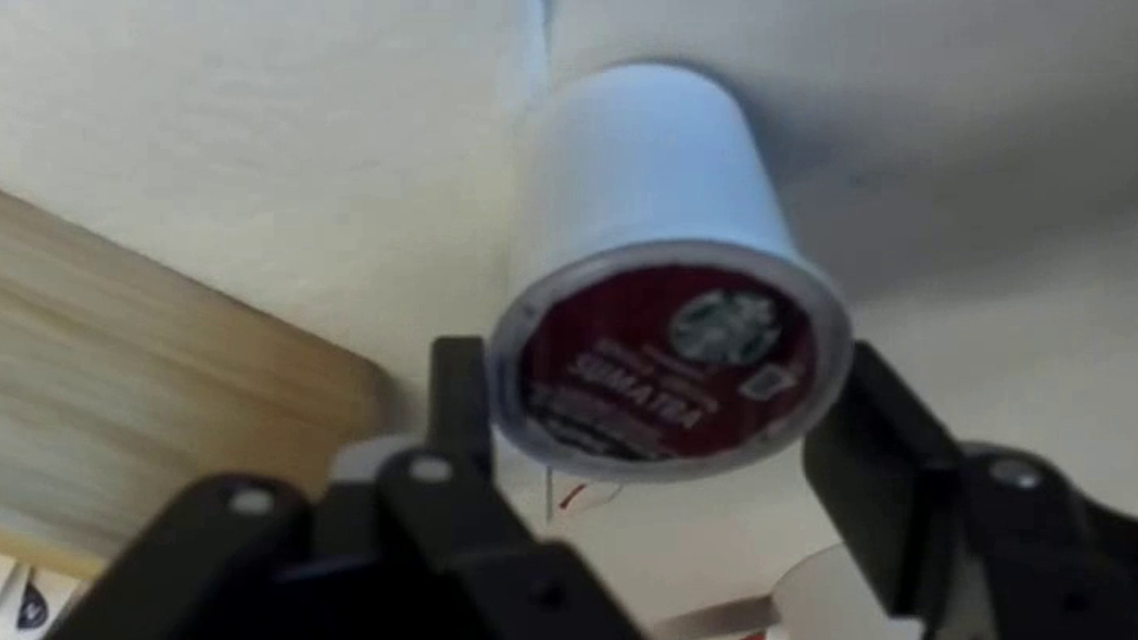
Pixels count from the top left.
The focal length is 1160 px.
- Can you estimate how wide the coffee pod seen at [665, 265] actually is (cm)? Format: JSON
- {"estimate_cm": 4.3}
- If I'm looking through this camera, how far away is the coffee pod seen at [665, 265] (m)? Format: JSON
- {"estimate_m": 0.140}
